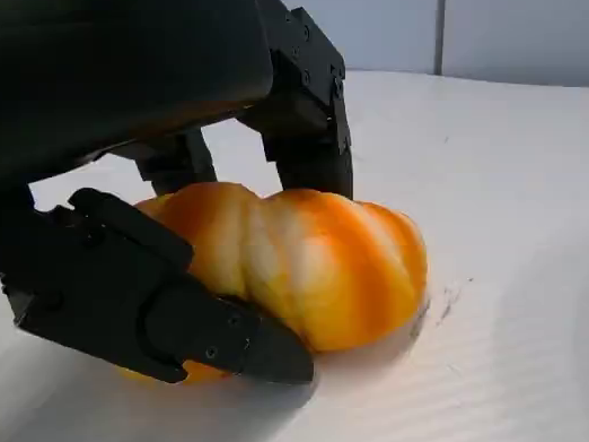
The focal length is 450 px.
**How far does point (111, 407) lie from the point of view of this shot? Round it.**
~5 in

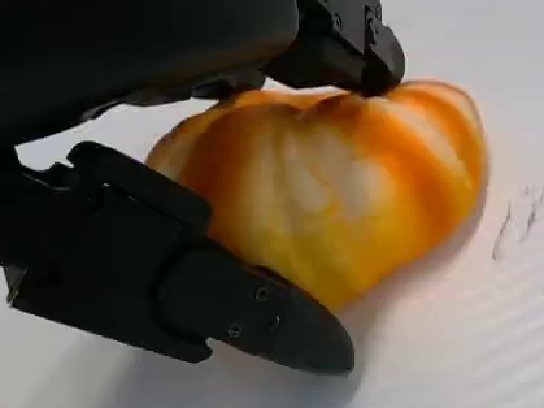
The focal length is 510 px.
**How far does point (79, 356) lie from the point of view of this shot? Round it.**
~7 in

